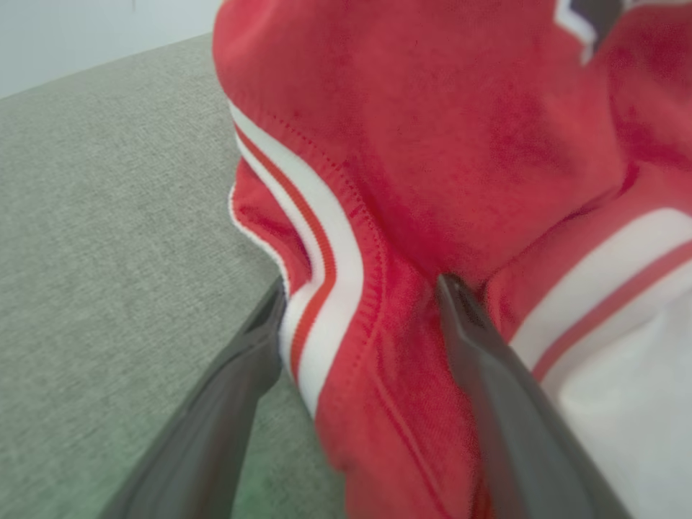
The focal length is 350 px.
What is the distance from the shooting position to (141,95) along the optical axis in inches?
7.74

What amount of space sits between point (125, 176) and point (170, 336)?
0.08m

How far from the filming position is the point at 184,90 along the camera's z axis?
0.20 m

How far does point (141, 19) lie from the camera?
398mm

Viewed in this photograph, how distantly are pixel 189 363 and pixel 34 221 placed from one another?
88mm

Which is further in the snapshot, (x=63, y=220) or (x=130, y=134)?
(x=130, y=134)

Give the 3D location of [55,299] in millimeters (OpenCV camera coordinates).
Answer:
(-90, 12, 110)

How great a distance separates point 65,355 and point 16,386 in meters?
0.01

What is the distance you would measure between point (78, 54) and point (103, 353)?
0.42 m

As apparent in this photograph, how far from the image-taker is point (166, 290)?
113 millimetres

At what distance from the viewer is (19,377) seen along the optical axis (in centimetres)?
9.5

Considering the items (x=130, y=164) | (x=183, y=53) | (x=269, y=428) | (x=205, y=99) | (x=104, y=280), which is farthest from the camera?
(x=183, y=53)

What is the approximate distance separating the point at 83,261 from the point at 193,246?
36 millimetres

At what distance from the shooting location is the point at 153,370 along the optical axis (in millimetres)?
98

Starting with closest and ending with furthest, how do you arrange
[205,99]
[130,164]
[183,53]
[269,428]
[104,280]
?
[269,428] < [104,280] < [130,164] < [205,99] < [183,53]

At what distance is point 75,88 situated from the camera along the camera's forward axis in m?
0.21

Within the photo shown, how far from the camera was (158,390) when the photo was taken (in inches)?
3.71

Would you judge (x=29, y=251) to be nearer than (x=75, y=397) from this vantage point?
No

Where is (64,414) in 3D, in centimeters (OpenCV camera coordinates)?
(-7.3, 4.0, 9.0)

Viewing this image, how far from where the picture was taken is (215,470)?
0.06m

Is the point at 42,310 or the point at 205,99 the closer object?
the point at 42,310

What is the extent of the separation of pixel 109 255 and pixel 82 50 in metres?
0.39

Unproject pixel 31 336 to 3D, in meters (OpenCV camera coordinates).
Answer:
(-0.091, 0.023, 0.102)
